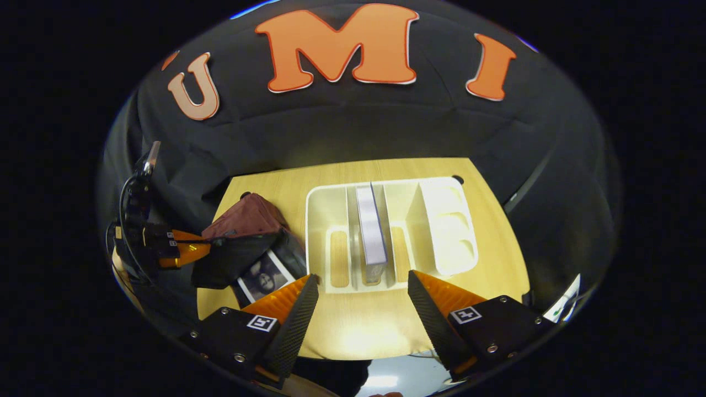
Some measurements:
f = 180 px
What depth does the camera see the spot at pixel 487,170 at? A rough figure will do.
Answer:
Depth: 63 cm.
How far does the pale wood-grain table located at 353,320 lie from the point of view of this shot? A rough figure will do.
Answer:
Its depth is about 34 cm.
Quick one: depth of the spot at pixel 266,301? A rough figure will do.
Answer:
Around 9 cm.
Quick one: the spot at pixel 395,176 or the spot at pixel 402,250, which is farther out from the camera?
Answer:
The farther one is the spot at pixel 395,176.
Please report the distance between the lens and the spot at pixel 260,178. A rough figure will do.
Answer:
Close to 64 cm.
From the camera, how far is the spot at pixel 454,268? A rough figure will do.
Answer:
I'd estimate 26 cm.
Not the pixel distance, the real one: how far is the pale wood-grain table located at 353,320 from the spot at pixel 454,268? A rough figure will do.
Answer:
That's roughly 27 cm.
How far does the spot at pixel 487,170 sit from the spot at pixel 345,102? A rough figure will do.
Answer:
About 69 cm apart.
